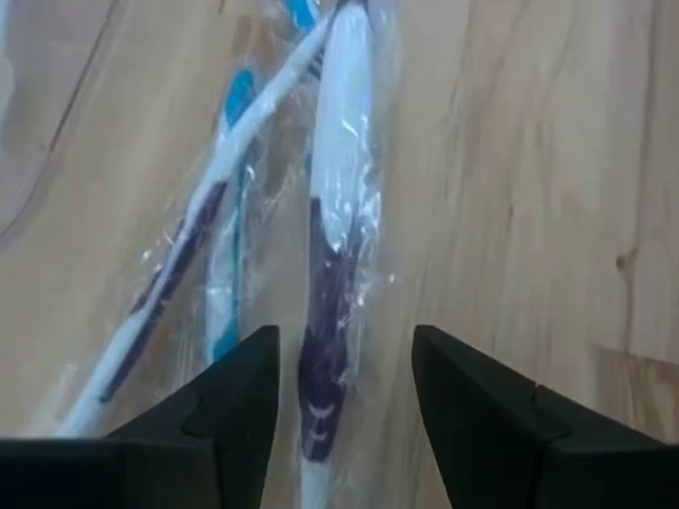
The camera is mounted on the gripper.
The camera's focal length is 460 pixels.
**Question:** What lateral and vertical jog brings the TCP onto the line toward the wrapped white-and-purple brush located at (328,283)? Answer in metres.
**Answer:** I'd say 0.006 m to the left and 0.008 m up.

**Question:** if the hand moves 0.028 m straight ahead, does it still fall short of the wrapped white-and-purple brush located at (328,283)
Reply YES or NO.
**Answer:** NO

